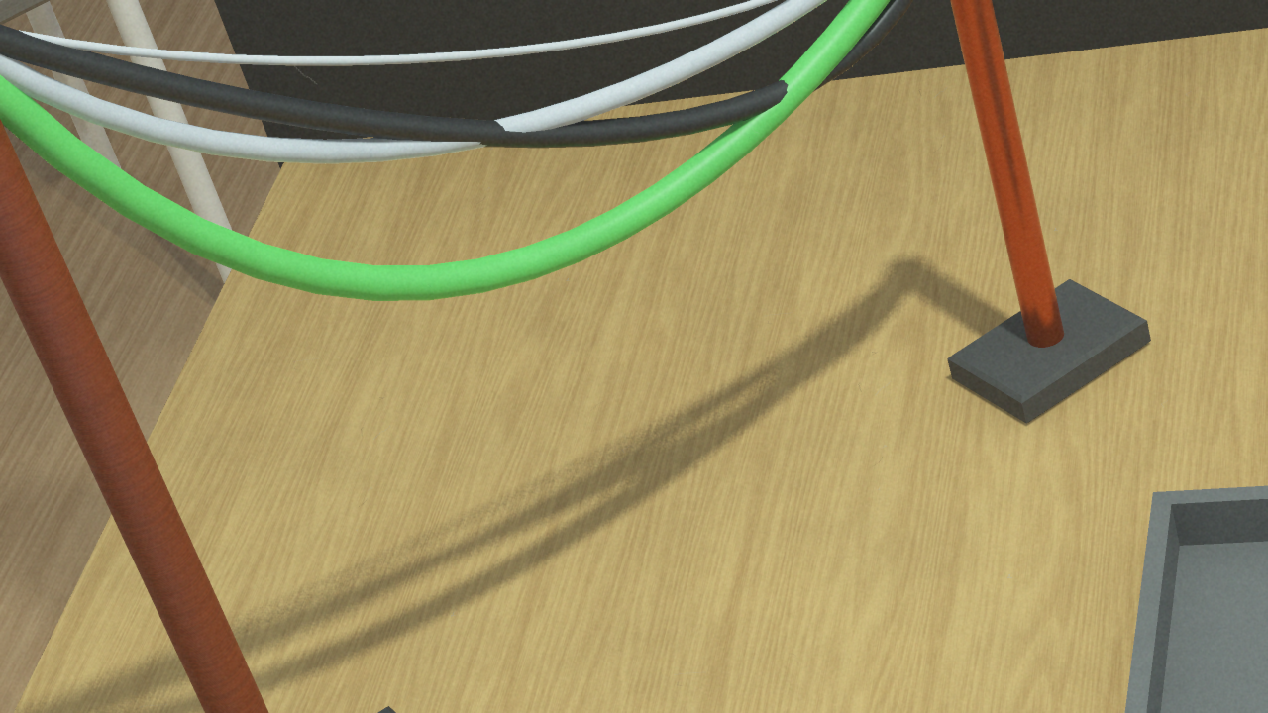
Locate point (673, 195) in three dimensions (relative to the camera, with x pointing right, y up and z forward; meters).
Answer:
(0.015, 0.061, 1.127)

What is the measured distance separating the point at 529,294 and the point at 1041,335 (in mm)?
282

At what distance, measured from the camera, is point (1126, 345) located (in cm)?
127.0

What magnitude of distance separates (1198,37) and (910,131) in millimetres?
150

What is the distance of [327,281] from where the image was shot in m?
1.055

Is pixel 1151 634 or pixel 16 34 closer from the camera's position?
pixel 16 34

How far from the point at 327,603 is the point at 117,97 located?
7.622 feet

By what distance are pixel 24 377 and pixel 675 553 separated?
1.932m

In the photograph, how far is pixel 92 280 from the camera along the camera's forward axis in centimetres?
318.9

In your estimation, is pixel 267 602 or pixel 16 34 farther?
pixel 267 602

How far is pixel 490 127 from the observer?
3.518 feet

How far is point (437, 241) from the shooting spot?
1.497 meters

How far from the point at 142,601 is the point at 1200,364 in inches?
18.75

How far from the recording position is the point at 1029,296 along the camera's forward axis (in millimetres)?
1256

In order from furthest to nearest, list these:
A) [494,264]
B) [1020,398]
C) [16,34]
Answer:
1. [1020,398]
2. [494,264]
3. [16,34]

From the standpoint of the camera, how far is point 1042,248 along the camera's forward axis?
4.086 ft

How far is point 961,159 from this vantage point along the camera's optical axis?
1.433 m

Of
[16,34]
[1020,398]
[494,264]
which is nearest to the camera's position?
[16,34]

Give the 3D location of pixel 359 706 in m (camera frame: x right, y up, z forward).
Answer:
(-0.114, -0.145, 1.222)

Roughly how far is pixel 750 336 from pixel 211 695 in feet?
1.198

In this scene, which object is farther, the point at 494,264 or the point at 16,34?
the point at 494,264

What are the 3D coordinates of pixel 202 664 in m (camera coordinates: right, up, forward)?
(-0.158, -0.113, 1.085)

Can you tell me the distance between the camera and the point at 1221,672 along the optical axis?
3.621 ft
